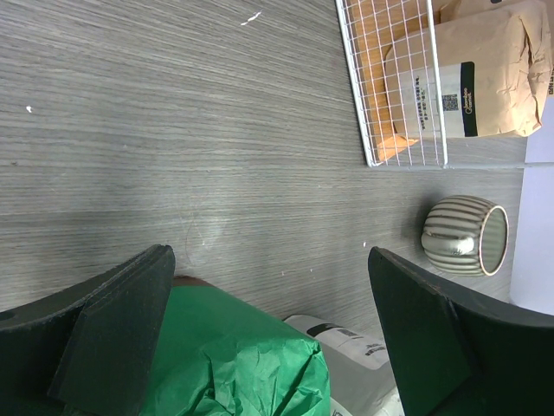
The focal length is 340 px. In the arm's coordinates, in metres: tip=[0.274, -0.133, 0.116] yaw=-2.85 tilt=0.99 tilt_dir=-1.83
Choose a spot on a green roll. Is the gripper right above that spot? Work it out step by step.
Green roll: at (228, 359)
Where the gripper would land: (175, 226)
Gap right in the image ~ -0.025 m, after correcting for the viewing angle (in raw pixels, the point is right of the landing spot)
Gap up in the image ~ -0.038 m
Image right, in the arm's axes = (cos(yaw), sin(yaw)) = (cos(-2.85), sin(-2.85)) = (-0.958, -0.287)
Image up, in the arm's axes = (-sin(yaw), cos(yaw)) = (0.287, -0.958)
Move = gap right * image right + gap up * image up = -0.025 * (-0.958, -0.287) + (-0.038) * (0.287, -0.958) = (0.013, 0.044) m
Target = tip + move = (0.274, -0.133) + (0.013, 0.044) = (0.287, -0.089) m
Distance to move = sqrt(0.013**2 + 0.044**2) = 0.046 m
Lined up (within 0.02 m)? 0.046 >= 0.02, so no
